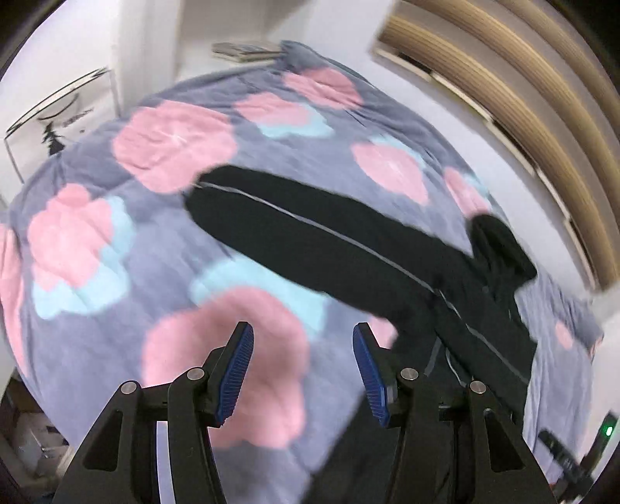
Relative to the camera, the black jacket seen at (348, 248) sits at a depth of 15.6 in.
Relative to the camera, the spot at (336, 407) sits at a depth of 11.1 in.
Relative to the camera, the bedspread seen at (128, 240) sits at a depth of 12.4 in.
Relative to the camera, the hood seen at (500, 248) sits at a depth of 21.2 in.
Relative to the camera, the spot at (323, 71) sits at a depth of 25.2 in.
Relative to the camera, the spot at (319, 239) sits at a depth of 15.4 in.
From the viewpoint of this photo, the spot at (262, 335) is 12.3 in away.
